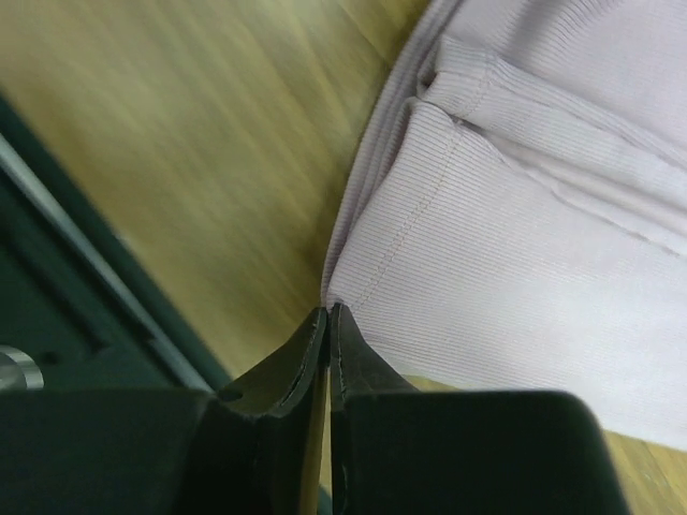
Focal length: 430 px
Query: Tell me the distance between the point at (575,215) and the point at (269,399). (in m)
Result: 0.148
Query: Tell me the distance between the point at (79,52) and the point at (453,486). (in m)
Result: 0.174
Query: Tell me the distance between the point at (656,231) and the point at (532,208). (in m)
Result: 0.054
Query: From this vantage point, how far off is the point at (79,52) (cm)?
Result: 14.4
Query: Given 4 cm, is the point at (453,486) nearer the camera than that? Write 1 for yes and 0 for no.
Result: 1
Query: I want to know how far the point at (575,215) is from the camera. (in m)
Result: 0.168
